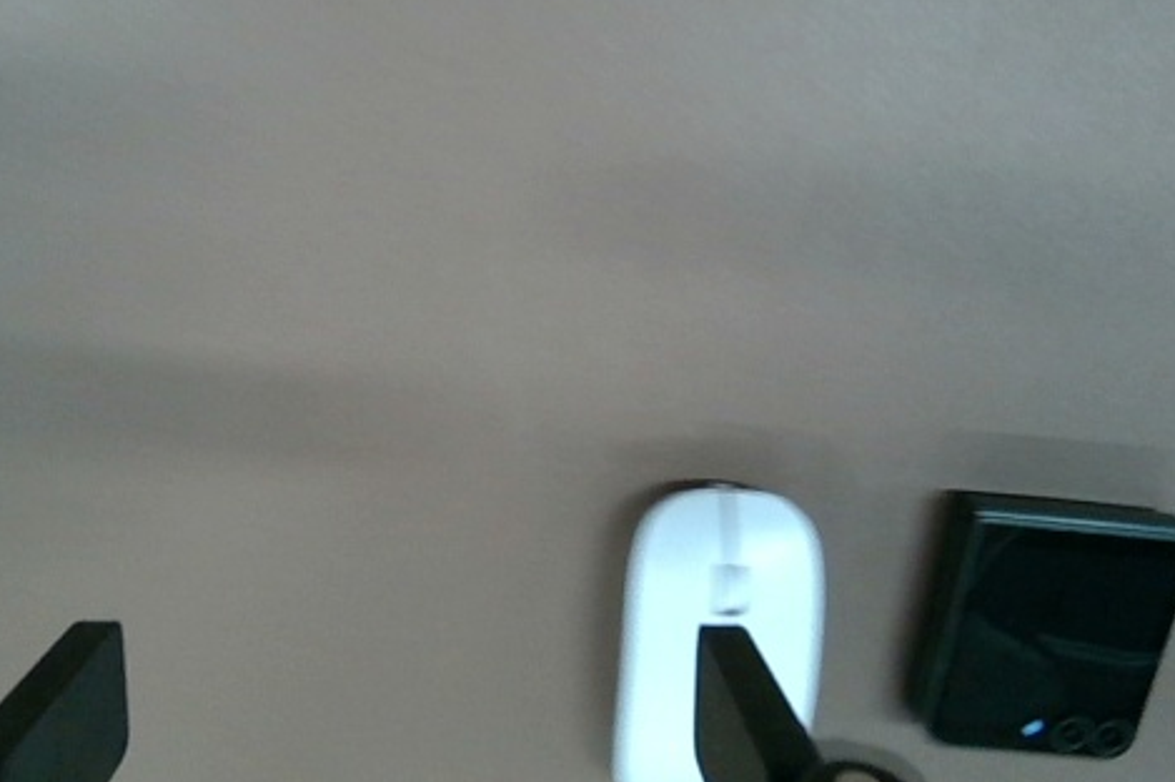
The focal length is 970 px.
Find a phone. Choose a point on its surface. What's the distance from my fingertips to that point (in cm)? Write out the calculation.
Where the fingertips would meet: at (410, 678), depth ≈ 16.4 cm
Phone: at (1053, 625), depth ≈ 29.9 cm
Forward = object depth − fingertip depth = 29.9 − 16.4 = 13.5 cm
Right of the fingertips ≈ 19.1 cm
Down from the fingertips ≈ 3.5 cm
Total distance = √(forward² + right² + down²) = √(13.5² + 19.1² + 3.5²) = 23.6 cm
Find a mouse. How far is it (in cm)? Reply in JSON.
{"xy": [670, 617], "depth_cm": 29.0}
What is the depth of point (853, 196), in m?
0.28
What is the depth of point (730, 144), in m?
0.28
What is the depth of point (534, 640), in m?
0.31
